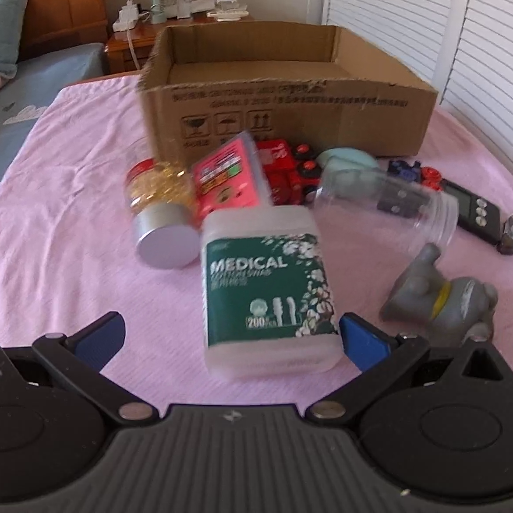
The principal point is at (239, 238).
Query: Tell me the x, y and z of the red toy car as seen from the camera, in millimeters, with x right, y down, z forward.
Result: (43, -45, 226)
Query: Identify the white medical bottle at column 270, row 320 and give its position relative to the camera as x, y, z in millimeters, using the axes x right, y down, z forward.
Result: (16, 35, 134)
